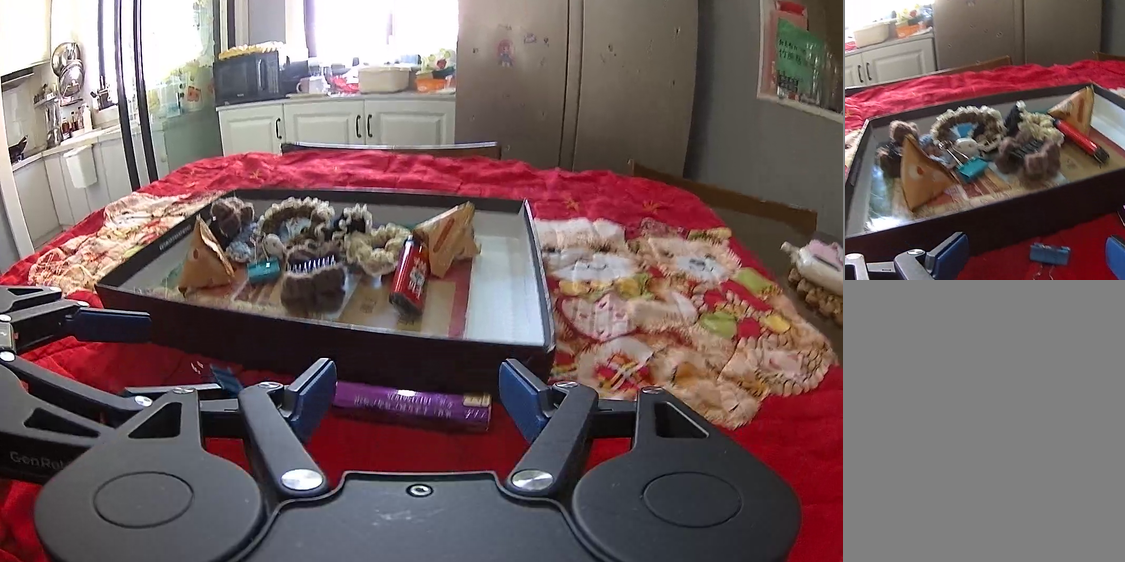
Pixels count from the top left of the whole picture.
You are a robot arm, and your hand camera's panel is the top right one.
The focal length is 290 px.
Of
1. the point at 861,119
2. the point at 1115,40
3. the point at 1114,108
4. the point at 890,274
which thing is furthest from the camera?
the point at 1115,40

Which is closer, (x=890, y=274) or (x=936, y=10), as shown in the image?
(x=890, y=274)

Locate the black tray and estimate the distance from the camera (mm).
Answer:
(1005,222), 181 mm

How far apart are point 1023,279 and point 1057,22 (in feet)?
4.87

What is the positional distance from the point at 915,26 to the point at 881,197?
1752 mm

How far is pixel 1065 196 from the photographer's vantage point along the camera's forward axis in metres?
0.18

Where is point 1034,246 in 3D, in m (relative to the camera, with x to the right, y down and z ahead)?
(0.032, 0.071, 0.181)

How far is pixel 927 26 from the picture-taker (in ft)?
5.79

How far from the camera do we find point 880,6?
190.1 centimetres

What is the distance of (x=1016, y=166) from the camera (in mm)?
259

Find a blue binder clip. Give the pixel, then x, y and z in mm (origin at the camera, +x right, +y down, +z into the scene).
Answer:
[1049, 255], at (41, 76, 174)

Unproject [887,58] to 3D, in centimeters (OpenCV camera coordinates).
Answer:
(-62.2, -51.2, 167.0)

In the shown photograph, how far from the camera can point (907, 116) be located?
1.168 feet

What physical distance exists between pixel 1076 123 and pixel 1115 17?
1418mm

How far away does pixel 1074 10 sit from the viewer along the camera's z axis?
1.40 metres

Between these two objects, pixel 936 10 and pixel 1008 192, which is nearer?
pixel 1008 192

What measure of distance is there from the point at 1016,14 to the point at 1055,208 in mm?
1368

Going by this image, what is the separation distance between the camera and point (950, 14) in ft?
4.28

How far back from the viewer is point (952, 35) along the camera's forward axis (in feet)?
4.44
